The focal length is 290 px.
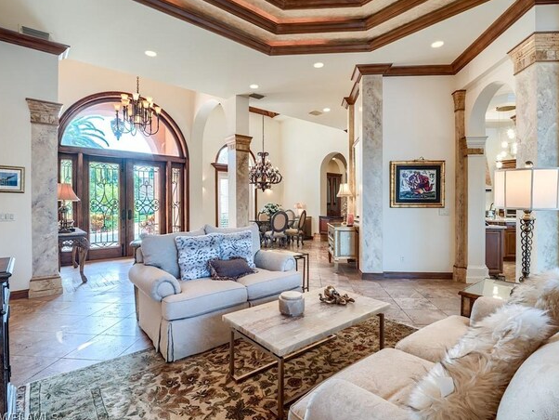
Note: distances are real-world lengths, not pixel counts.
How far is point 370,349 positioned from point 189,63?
4580 millimetres

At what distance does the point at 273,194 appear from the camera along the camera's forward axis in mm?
11534

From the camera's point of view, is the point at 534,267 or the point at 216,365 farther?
the point at 534,267

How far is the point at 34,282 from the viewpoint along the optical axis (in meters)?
3.96

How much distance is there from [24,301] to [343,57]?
17.9 feet

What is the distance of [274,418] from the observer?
1749mm

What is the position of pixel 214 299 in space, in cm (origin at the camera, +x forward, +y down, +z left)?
(257, 78, 57)

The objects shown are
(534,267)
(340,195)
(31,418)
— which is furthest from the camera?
(340,195)

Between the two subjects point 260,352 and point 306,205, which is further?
point 306,205

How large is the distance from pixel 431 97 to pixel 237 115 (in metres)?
3.56

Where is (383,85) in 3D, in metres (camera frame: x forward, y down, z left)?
(4.72, -2.04, -1.69)

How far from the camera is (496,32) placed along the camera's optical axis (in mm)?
3527

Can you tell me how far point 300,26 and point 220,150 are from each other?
20.5 feet

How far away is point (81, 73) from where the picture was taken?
6274 mm

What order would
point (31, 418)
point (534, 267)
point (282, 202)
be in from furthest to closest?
point (282, 202) > point (534, 267) > point (31, 418)

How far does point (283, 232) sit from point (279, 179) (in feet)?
7.94

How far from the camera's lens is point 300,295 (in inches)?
85.0

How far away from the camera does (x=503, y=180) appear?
2.44 meters

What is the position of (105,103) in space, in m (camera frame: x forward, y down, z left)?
(6.83, -2.46, 4.03)

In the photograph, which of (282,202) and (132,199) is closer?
(132,199)

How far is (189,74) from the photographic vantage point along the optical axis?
4946 millimetres

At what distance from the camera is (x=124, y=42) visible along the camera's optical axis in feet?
12.9

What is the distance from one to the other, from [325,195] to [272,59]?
272 inches
